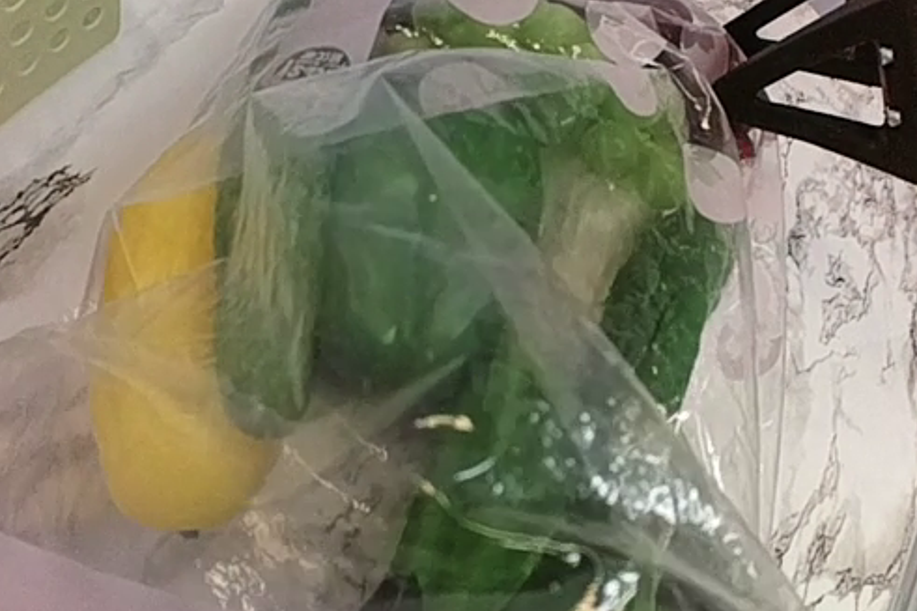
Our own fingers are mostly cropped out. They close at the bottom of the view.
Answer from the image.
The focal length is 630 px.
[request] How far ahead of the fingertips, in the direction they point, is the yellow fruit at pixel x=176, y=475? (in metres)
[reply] 0.027
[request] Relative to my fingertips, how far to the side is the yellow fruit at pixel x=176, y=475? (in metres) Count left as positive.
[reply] +0.080
